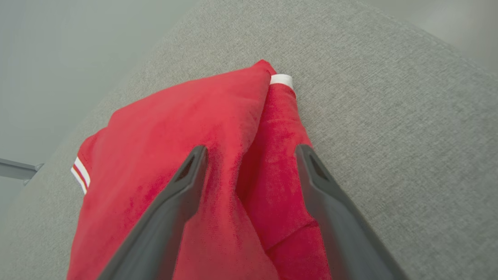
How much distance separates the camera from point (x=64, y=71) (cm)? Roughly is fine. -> About 52 cm from the camera.
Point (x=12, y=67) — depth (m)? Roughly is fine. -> The camera is 0.46 m from point (x=12, y=67).
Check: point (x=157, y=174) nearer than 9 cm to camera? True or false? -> False
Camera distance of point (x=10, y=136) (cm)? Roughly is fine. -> The camera is 57 cm from point (x=10, y=136).
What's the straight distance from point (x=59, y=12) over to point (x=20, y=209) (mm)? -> 397 mm or so.
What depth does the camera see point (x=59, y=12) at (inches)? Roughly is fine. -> Around 17 in.
